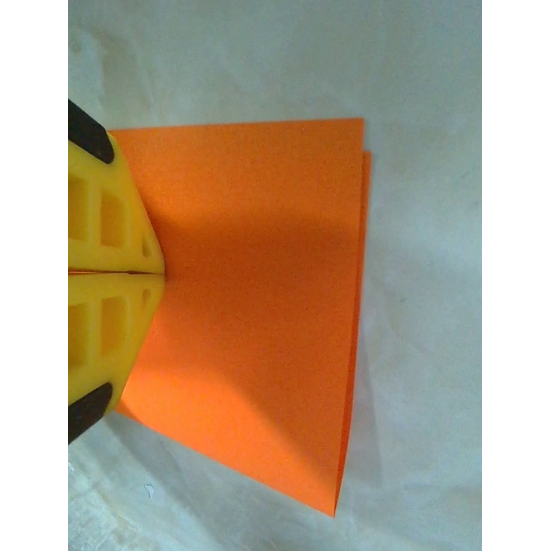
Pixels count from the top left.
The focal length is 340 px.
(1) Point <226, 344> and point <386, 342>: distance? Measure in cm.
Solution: 4.3 cm
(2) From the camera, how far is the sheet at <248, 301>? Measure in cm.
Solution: 8.3 cm
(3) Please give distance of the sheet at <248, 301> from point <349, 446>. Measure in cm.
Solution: 5.3 cm
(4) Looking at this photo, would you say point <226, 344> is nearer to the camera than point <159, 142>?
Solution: no
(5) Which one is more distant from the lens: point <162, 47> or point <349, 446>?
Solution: point <349, 446>
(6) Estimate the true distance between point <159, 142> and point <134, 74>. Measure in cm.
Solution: 1.3 cm
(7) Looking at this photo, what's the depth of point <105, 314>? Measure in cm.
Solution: 7.2 cm
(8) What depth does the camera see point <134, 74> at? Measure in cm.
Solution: 6.7 cm
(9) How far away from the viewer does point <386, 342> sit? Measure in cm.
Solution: 7.5 cm
